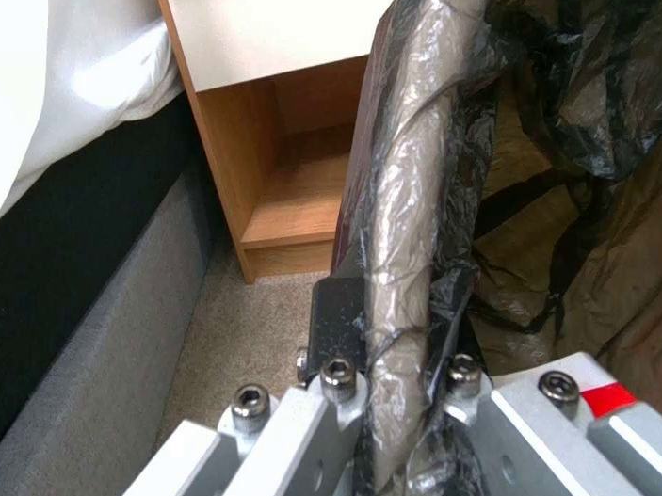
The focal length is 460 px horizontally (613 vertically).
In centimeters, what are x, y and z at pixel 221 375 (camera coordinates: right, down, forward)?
(-16.0, 14.0, 68.2)

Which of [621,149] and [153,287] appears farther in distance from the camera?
[153,287]

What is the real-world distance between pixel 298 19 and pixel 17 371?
0.425m

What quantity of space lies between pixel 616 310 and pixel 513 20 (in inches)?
4.92

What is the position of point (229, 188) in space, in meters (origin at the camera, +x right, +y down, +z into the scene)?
(-0.163, -0.072, 0.739)

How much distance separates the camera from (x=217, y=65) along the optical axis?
636 millimetres

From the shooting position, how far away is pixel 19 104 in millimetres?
340

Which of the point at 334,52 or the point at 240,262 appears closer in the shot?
the point at 334,52

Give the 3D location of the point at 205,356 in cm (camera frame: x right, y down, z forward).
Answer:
(-19.1, 12.4, 70.9)

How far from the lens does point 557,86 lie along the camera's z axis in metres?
0.194

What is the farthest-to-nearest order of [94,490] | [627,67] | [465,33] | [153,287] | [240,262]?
[240,262] → [153,287] → [94,490] → [627,67] → [465,33]

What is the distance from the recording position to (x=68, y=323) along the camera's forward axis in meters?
0.494

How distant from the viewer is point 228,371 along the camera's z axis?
684 millimetres

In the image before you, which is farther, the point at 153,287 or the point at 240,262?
the point at 240,262

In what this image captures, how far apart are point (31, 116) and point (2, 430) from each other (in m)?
0.225

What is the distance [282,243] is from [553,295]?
559 millimetres

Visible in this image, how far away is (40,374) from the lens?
1.511 feet

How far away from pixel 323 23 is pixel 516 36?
444mm

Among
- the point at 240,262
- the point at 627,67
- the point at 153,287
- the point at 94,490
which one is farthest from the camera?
the point at 240,262

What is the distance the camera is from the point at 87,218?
1.710 ft

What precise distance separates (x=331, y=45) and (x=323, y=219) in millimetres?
231

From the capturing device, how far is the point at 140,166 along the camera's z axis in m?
0.619

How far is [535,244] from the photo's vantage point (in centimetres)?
23.1
